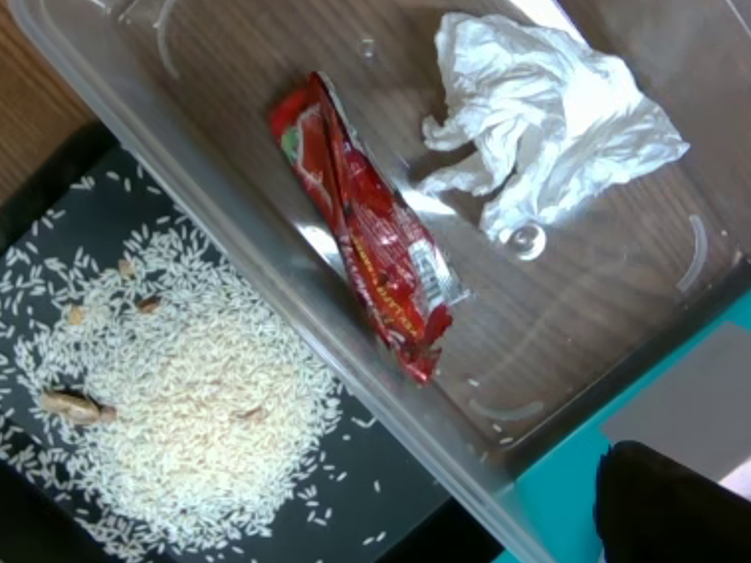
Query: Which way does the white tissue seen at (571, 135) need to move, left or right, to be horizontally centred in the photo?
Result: left
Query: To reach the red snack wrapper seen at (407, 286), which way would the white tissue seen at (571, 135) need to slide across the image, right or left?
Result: left
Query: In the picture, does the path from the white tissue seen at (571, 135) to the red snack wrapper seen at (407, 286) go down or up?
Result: down
